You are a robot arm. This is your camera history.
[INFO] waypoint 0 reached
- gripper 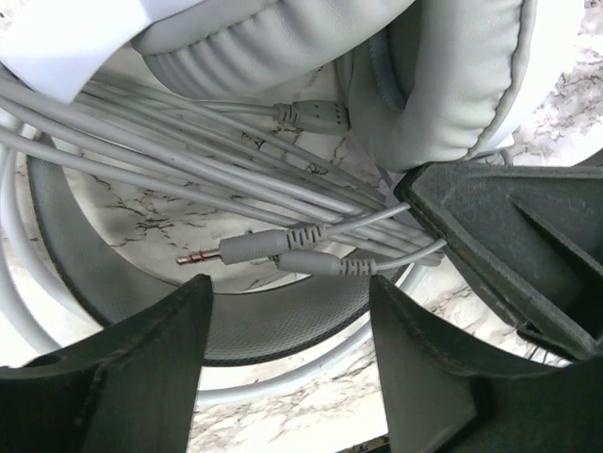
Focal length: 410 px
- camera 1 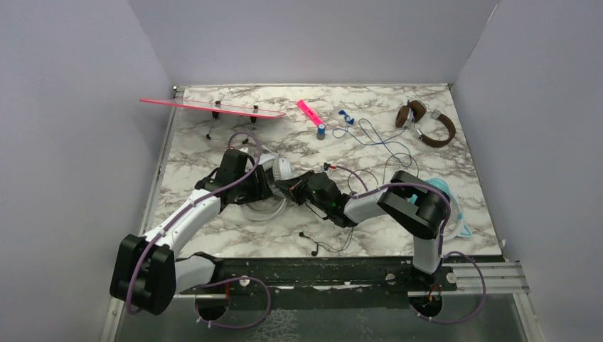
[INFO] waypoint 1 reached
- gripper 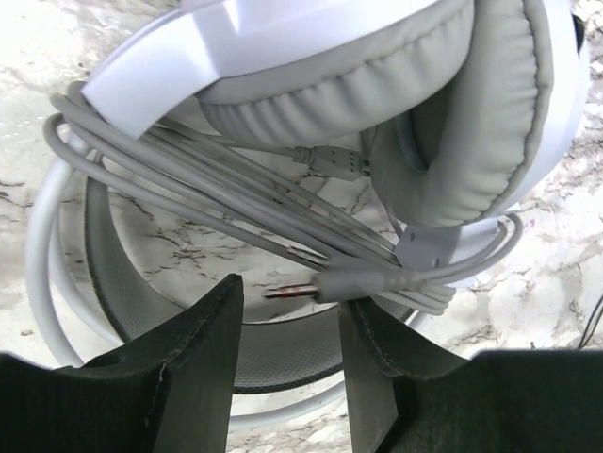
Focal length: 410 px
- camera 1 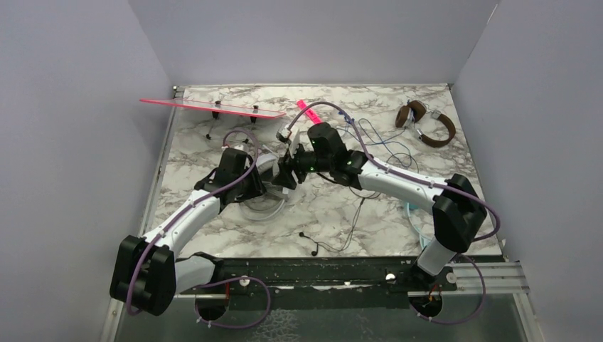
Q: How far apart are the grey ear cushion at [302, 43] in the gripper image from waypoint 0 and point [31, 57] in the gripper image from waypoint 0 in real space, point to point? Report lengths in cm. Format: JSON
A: {"estimate_cm": 6.3}
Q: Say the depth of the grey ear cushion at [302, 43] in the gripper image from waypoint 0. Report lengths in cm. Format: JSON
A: {"estimate_cm": 9.3}
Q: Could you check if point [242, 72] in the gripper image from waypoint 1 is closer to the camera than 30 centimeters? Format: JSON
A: {"estimate": true}
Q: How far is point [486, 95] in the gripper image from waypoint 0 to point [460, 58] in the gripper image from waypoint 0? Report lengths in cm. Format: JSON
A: {"estimate_cm": 1.3}
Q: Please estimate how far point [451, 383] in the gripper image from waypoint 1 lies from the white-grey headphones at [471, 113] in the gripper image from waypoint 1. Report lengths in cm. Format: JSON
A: {"estimate_cm": 9.7}
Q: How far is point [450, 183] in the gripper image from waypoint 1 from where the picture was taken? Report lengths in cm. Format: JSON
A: {"estimate_cm": 13.3}
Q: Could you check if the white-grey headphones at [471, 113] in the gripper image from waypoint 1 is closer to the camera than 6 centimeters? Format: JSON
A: {"estimate": false}
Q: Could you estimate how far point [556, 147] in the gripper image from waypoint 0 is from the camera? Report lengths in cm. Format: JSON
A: {"estimate_cm": 26.9}
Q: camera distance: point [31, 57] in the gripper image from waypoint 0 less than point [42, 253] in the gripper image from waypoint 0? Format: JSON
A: {"estimate": true}
